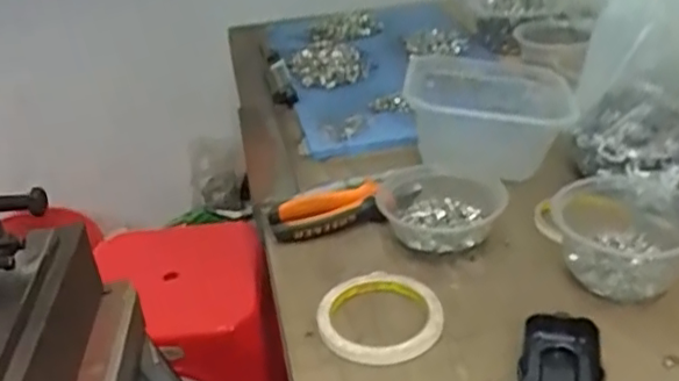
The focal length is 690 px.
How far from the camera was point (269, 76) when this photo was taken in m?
0.940

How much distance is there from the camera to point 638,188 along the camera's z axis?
2.124 ft

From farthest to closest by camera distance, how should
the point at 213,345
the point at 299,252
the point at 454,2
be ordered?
the point at 454,2 > the point at 213,345 > the point at 299,252

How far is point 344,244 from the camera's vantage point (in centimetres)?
63.6

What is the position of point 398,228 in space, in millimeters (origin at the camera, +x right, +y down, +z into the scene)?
(53, 34, 621)

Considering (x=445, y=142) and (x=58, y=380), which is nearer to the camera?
(x=58, y=380)

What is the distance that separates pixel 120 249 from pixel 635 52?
779 millimetres

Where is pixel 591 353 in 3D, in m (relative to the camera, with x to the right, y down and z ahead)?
(0.177, 0.115, 0.483)

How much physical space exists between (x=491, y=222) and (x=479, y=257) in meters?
0.033

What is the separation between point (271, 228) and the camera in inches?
25.84

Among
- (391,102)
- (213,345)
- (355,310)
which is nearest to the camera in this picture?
(355,310)

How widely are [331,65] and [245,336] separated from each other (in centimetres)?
38.6

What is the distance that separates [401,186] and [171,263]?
1.682 feet

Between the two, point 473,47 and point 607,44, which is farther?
point 473,47

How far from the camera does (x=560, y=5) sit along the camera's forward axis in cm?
100.1

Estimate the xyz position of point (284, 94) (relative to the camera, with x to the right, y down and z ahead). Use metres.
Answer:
(-0.073, -0.126, 0.903)

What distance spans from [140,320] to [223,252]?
1.249 feet

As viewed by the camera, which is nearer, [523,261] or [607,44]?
[523,261]

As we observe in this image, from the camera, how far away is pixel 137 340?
0.633 metres

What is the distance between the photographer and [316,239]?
63.5 centimetres

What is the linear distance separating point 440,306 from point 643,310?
6.17 inches

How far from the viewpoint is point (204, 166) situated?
1.481 m

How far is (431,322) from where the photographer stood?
1.711ft
